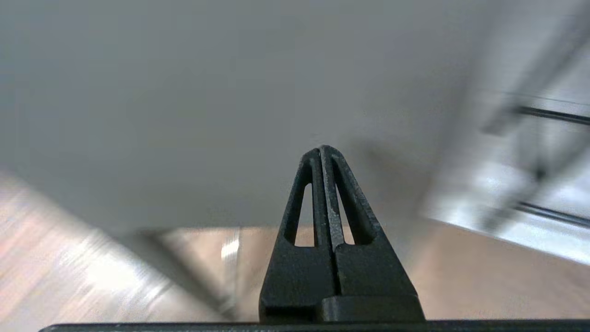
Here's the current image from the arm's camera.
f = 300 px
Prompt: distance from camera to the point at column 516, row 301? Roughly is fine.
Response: approximately 69 cm

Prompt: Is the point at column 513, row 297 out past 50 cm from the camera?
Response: yes

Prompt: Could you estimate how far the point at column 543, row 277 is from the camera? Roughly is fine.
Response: approximately 72 cm

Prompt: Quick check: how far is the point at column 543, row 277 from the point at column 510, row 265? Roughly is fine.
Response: approximately 7 cm

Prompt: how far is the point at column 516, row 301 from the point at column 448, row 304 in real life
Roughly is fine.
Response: approximately 15 cm

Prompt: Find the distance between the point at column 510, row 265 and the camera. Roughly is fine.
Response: approximately 74 cm

